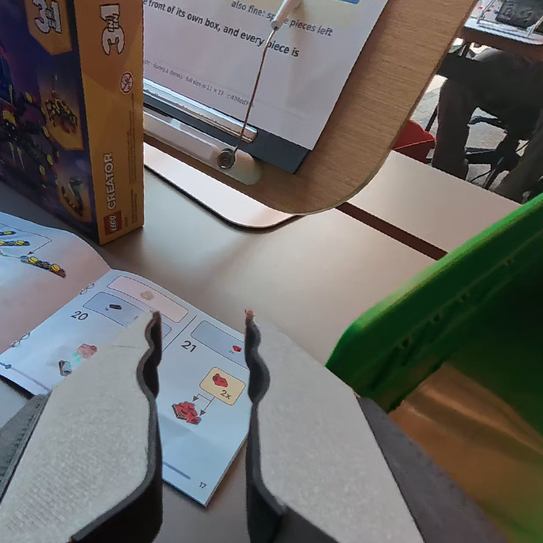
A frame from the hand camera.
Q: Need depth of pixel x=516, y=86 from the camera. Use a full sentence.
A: The image puts pixel x=516, y=86 at a depth of 147.3 cm.
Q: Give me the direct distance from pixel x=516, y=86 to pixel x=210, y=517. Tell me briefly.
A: Straight-line distance, pixel x=516, y=86 to pixel x=210, y=517: 162.5 cm.
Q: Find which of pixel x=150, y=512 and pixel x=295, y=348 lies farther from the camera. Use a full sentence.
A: Of the two, pixel x=150, y=512 and pixel x=295, y=348, the farther is pixel x=295, y=348.
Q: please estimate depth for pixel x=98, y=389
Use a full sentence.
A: Pixel x=98, y=389 appears at a camera distance of 8.6 cm.
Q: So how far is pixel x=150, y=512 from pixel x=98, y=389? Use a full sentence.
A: Measured point to point, pixel x=150, y=512 and pixel x=98, y=389 are 3.4 cm apart.
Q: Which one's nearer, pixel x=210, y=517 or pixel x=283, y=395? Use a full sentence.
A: From the camera's viewpoint, the closer of pixel x=210, y=517 and pixel x=283, y=395 is pixel x=283, y=395.
